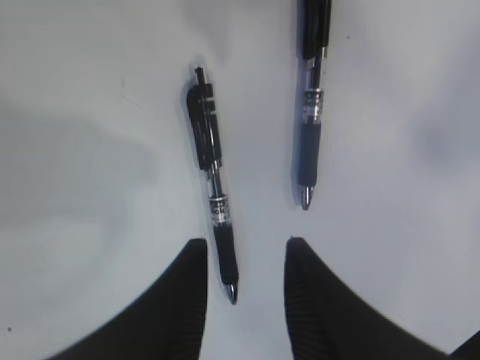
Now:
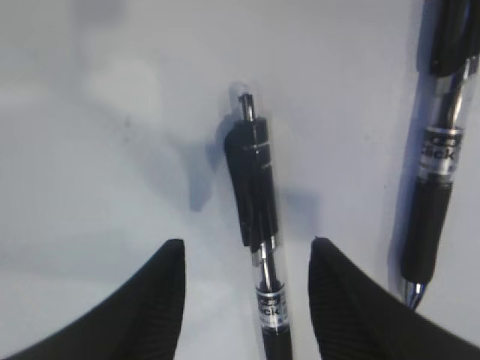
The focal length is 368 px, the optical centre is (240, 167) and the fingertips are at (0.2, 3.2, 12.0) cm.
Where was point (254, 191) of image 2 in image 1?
[206, 128]
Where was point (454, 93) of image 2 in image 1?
[316, 68]
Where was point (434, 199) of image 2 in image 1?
[312, 131]
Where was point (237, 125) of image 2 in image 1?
[194, 86]
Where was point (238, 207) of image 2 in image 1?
[195, 140]
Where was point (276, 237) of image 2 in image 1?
[220, 160]
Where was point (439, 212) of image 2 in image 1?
[315, 139]
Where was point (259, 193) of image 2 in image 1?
[209, 129]
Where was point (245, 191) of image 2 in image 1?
[200, 128]
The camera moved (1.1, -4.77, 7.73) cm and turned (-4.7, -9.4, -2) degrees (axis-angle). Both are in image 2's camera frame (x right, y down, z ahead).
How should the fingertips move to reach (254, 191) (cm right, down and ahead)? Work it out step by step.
In image 1: (206, 128)
Lens distortion: small
Corrected for the turn = (206, 128) rotated by (4.7, 9.4, 2) degrees = (268, 97)
Parallax in y = 97 - 191 = -94 px
Pixels from centre = 97 - 167 = -70 px
Depth = (focal length * move down - pixels from centre * move ahead) / parallax = (368 * (-4.77) - (-70) * 7.73) / (-94) = (-1755.36 - (-541.1)) / (-94) = -1214.26 / (-94) = 12.9 cm
Right of the camera = (x - centre x) * depth / focal length = (254 - 240) * 12.9 / 368 = 0.5 cm
Down from the camera = (y - centre y) * depth / focal length = (191 - 167) * 12.9 / 368 = 0.8 cm
Offset = (right, down, depth) - fingertips = (0.5, 0.8, 12.9) - (0.2, 3.2, 12.0) = (0.3, -2.4, 0.9) cm
If I closed now, would that point be between the fingertips? no
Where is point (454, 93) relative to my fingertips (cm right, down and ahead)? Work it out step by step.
In image 1: (316, 68)
Lens distortion: small
Corrected for the turn = (316, 68) rotated by (4.7, 9.4, 2) degrees = (389, 33)
Parallax in x = 389 - 454 = -65 px
Pixels from centre = 389 - 240 = 149 px
Depth = (focal length * move right - pixels from centre * move ahead) / parallax = (368 * 1.1 - 149 * 7.73) / (-65) = (404.8 - 1151.77) / (-65) = -746.97 / (-65) = 11.5 cm
Right of the camera = (x - centre x) * depth / focal length = (454 - 240) * 11.5 / 368 = 6.7 cm
Down from the camera = (y - centre y) * depth / focal length = (93 - 167) * 11.5 / 368 = -2.3 cm
Offset = (right, down, depth) - fingertips = (6.7, -2.3, 11.5) - (0.2, 3.2, 12.0) = (6.5, -5.5, -0.5) cm
If I closed now, would that point be between the fingertips? no
